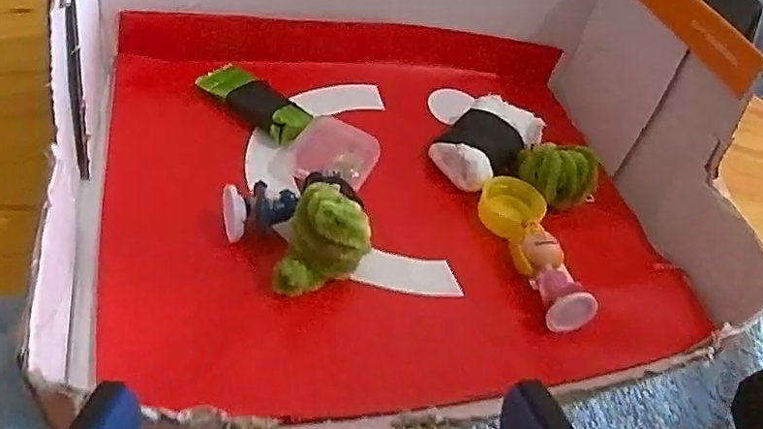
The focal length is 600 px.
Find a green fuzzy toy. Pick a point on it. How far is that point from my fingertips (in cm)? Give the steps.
Where the fingertips would meet: pixel (320, 389), depth ≈ 13.1 cm
Green fuzzy toy: pixel (331, 232), depth ≈ 19.3 cm
Ahead = object depth - fingertip depth = 19.3 - 13.1 = 6.2 cm
Right of the fingertips ≈ 0.4 cm
Down from the fingertips ≈ -3.5 cm
Total distance = sqrt(ahead^2 + right^2 + down^2) = sqrt(6.2^2 + 0.4^2 + (-3.5)^2) = 7.1 cm
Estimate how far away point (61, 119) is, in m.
0.186
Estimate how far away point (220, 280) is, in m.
0.210
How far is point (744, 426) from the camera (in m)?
0.108
